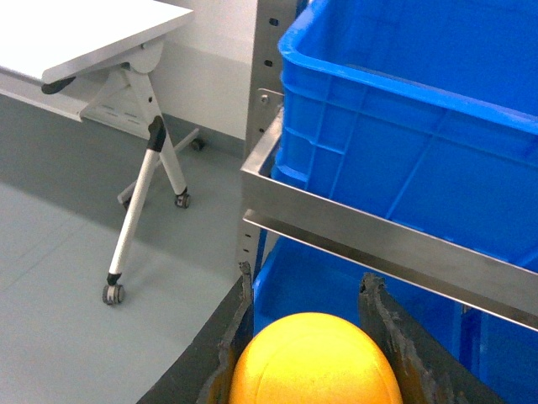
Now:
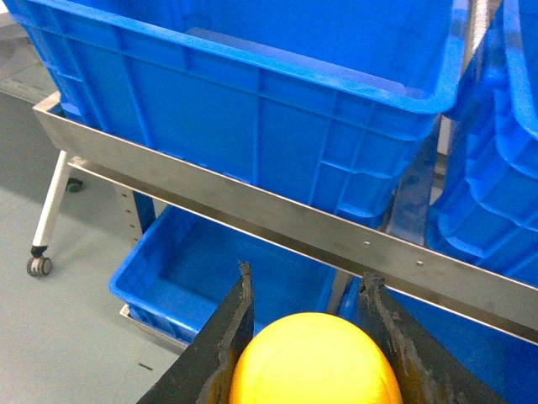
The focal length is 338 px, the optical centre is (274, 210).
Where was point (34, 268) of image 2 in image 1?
[109, 297]
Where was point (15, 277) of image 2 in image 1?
[88, 304]
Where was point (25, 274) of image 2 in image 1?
[100, 302]
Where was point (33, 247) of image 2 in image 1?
[109, 275]
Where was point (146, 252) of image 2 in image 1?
[260, 291]
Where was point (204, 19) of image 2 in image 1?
[362, 56]
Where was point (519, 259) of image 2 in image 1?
out of view
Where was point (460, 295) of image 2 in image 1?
out of view
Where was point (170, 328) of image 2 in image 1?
hidden
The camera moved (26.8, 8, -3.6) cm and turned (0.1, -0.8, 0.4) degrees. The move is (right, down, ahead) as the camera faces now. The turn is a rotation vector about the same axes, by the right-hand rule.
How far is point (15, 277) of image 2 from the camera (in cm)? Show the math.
Same point in image 1: (88, 304)
Lens distortion: small
Corrected for the turn = (88, 304) rotated by (-0.1, 0.8, -0.4) degrees = (95, 305)
Disparity in x = 95 − 15 = 80 px
Pixels from centre = 95 − 274 = -179 px
Depth = (focal length × move right − pixels from centre × move ahead) / disparity = (338 × 26.8 − (-179) × (-3.6)) / 80 = (9058.4 − 644.4) / 80 = 8414 / 80 = 105.2 cm
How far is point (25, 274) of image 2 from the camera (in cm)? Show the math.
Same point in image 1: (100, 302)
Lens distortion: small
Corrected for the turn = (100, 302) rotated by (-0.1, 0.8, -0.4) degrees = (106, 303)
Disparity in x = 106 − 25 = 81 px
Pixels from centre = 106 − 274 = -168 px
Depth = (focal length × move right − pixels from centre × move ahead) / disparity = (338 × 26.8 − (-168) × (-3.6)) / 81 = (9058.4 − 604.8) / 81 = 8453.6 / 81 = 104.4 cm
